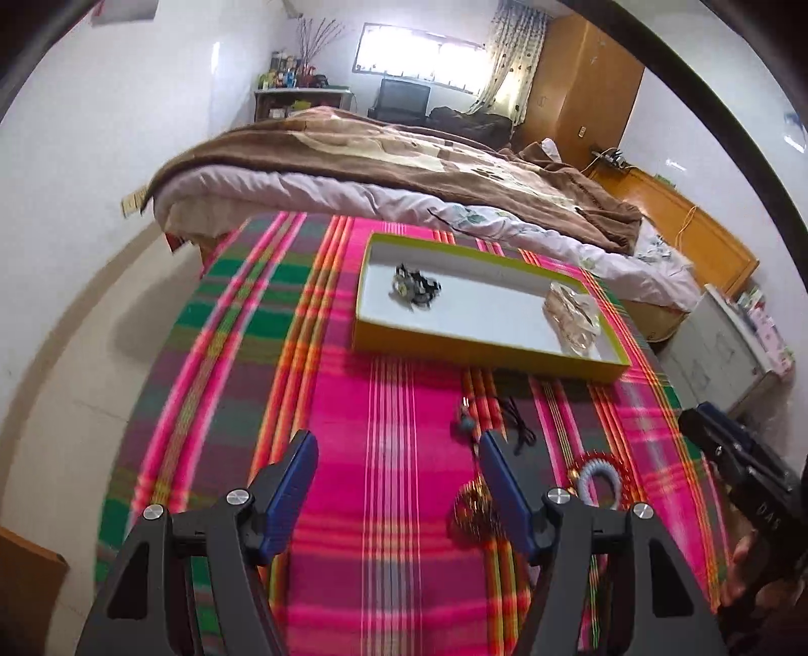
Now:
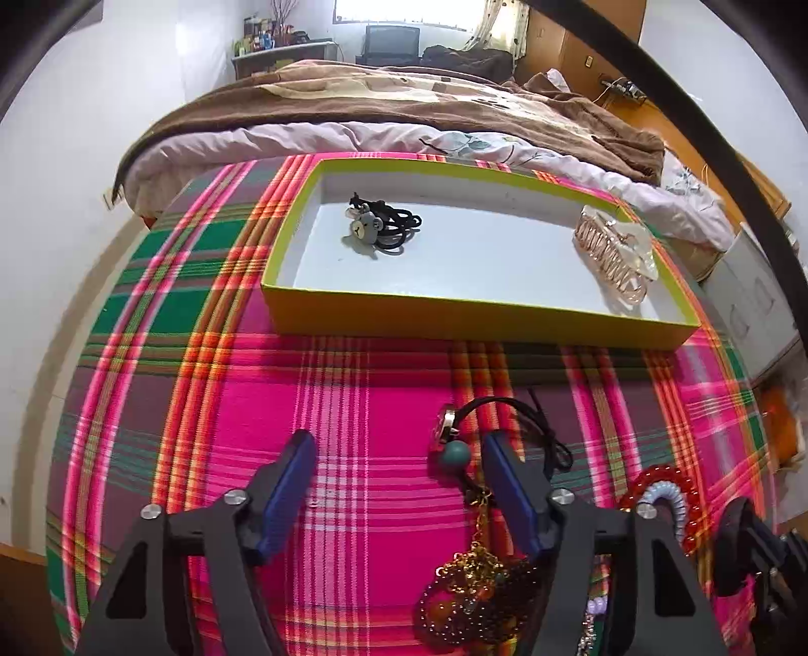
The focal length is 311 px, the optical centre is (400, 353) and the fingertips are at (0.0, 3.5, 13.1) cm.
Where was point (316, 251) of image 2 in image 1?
[371, 300]
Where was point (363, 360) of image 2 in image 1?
[409, 371]
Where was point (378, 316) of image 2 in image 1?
[424, 345]
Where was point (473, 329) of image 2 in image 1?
[477, 358]
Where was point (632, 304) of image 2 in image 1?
[581, 351]
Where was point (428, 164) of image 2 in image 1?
[444, 245]
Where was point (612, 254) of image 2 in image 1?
[568, 317]
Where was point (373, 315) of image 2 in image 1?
[422, 344]
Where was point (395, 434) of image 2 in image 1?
[431, 417]
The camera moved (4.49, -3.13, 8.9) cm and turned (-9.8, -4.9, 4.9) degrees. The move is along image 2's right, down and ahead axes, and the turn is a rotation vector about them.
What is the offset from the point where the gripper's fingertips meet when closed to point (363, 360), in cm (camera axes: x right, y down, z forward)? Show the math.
Same point in image 1: (409, 371)
Lens distortion: small
With the camera's turn undone = (409, 371) rotated by (9.8, 4.9, -4.9) degrees = (435, 316)
Parallax in x = 435 - 363 = 72 px
Pixels from centre = 435 - 400 = 35 px
Depth = (focal length * move right - pixels from centre * move ahead) / parallax = (311 * 4.49 - 35 * 8.9) / 72 = (1396.39 - 311.5) / 72 = 1084.89 / 72 = 15.1 cm
Right of the camera = (x - centre x) * depth / focal length = (363 - 400) * 15.1 / 311 = -1.8 cm
Down from the camera = (y - centre y) * depth / focal length = (360 - 353) * 15.1 / 311 = 0.3 cm
Offset = (right, down, depth) - fingertips = (-1.8, 0.3, 15.1) - (0.0, 3.5, 13.1) = (-1.8, -3.2, 2.0) cm
Would the fingertips close on that exact spot? no
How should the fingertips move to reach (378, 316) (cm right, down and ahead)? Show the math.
Same point in image 1: (424, 345)
Lens distortion: small
With the camera's turn undone = (424, 345) rotated by (9.8, 4.9, -4.9) degrees = (449, 287)
Parallax in x = 449 - 378 = 71 px
Pixels from centre = 449 - 400 = 49 px
Depth = (focal length * move right - pixels from centre * move ahead) / parallax = (311 * 4.49 - 49 * 8.9) / 71 = (1396.39 - 436.1) / 71 = 960.29 / 71 = 13.5 cm
Right of the camera = (x - centre x) * depth / focal length = (378 - 400) * 13.5 / 311 = -1.0 cm
Down from the camera = (y - centre y) * depth / focal length = (316 - 353) * 13.5 / 311 = -1.6 cm
Offset = (right, down, depth) - fingertips = (-1.0, -1.6, 13.5) - (0.0, 3.5, 13.1) = (-1.0, -5.1, 0.4) cm
Would the fingertips close on that exact spot? no
